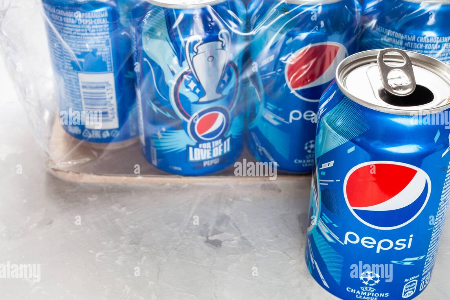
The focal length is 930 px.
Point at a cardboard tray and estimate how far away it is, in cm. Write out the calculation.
Location: (123, 163)
Edge pixels: (50, 155), (309, 178)
Span in pixels = sqrt((309 - 50)^2 + (178 - 155)^2) = 260 px
Real span ≈ 14.4 cm
Distance from the camera = focal length * real span / span in pixels = 930 * 14.4 / 260 = 51.5 cm
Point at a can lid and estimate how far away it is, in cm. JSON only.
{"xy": [398, 81], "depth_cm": 40.6}
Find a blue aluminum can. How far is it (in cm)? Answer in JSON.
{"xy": [383, 175], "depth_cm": 39.3}
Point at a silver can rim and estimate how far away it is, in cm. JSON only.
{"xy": [416, 62], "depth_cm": 42.4}
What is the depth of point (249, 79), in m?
0.48
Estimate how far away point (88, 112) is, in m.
0.49
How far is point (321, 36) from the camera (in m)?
0.45
